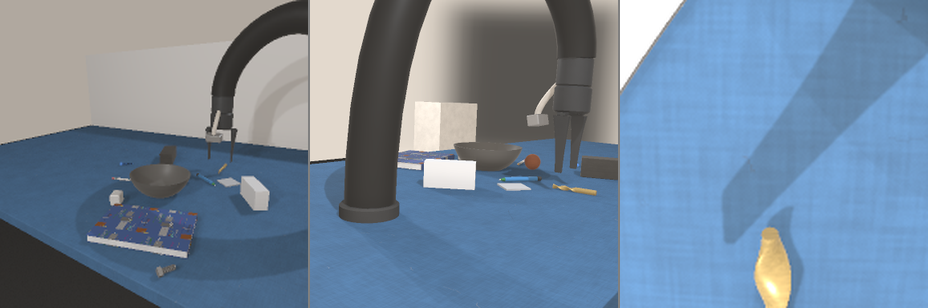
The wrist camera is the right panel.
- Please tell me the depth of the spot at (855,171) as seen from the camera.
- 13.1 centimeters
- how far away is the spot at (926,153) from the camera in this shot
- 12.9 centimeters
- Determine the distance from the spot at (908,151) to the spot at (716,76).
- 5.6 centimeters
- What distance is the spot at (908,151) from the camera at?
- 13.0 centimeters
- How far does the camera sit from the spot at (716,76)?
- 12.8 centimeters
